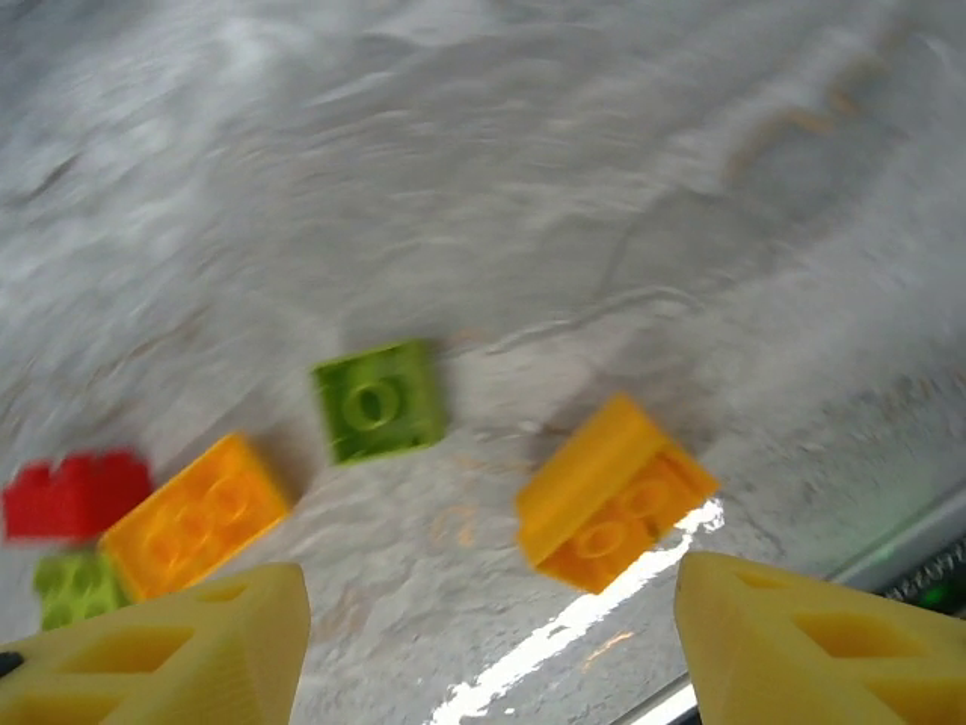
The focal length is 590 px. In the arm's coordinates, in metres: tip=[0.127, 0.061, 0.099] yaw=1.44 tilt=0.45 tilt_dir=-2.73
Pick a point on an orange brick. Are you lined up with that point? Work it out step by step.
Orange brick: pixel (616, 491)
Where the gripper would land: (549, 482)
Error right in the image ≈ 0.017 m
Error up in the image ≈ -0.001 m
Image right, in the arm's axes = (cos(yaw), sin(yaw)) = (cos(1.44), sin(1.44)) = (0.130, 0.991)
Image up, in the arm's axes = (-sin(yaw), cos(yaw)) = (-0.991, 0.130)
Move = error right × image right + error up × image up = 0.017 × (0.130, 0.991) + (-0.001) × (-0.991, 0.130) = (0.003, 0.017) m
New position = tip + move = (0.127, 0.061) + (0.003, 0.017) = (0.130, 0.078) m
Distance to move = √(0.003² + 0.017²) = 0.017 m
Lined up (within 0.02 m)? 0.017 < 0.02, so yes
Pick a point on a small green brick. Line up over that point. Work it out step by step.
Small green brick: pixel (379, 401)
Where the gripper would land: (549, 482)
Error right in the image ≈ -0.050 m
Error up in the image ≈ 0.021 m
Image right, in the arm's axes = (cos(yaw), sin(yaw)) = (cos(1.44), sin(1.44)) = (0.130, 0.991)
Image up, in the arm's axes = (-sin(yaw), cos(yaw)) = (-0.991, 0.130)
Move = error right × image right + error up × image up = -0.050 × (0.130, 0.991) + 0.021 × (-0.991, 0.130) = (-0.027, -0.047) m
New position = tip + move = (0.127, 0.061) + (-0.027, -0.047) = (0.100, 0.014) m
Distance to move = √((-0.027)² + (-0.047)²) = 0.054 m
Lined up before the move (within 0.02 m)? 0.054 ≥ 0.02, so no
